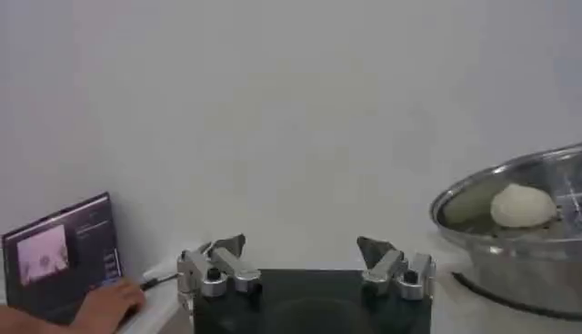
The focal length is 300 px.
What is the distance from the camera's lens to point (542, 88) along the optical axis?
0.585 metres

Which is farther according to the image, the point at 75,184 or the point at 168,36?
the point at 75,184

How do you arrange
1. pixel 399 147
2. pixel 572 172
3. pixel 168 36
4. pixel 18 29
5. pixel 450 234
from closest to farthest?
1. pixel 450 234
2. pixel 572 172
3. pixel 399 147
4. pixel 168 36
5. pixel 18 29

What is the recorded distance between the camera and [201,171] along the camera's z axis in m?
0.763

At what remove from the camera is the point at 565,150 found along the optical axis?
42.8cm

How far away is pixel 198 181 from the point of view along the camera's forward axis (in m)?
0.768

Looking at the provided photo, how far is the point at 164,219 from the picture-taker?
0.800 meters

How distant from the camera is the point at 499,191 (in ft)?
1.507

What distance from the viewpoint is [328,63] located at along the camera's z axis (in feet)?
2.187

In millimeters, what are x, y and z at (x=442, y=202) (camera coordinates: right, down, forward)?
(227, 53, 441)

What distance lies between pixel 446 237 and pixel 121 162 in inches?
30.94

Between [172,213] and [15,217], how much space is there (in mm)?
511

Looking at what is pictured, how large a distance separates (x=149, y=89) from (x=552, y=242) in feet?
2.664

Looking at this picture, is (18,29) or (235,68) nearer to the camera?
(235,68)

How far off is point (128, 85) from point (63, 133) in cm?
24.7

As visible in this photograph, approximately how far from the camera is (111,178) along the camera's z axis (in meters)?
0.813

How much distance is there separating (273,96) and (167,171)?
34.0 cm

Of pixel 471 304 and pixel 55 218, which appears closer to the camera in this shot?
pixel 471 304

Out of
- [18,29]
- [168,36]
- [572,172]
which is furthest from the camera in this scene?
[18,29]

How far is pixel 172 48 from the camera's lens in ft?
2.408

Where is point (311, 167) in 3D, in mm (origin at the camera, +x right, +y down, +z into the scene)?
(53, 0, 708)

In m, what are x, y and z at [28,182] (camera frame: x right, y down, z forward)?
(-0.755, 0.045, 0.862)

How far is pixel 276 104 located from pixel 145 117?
1.152 ft
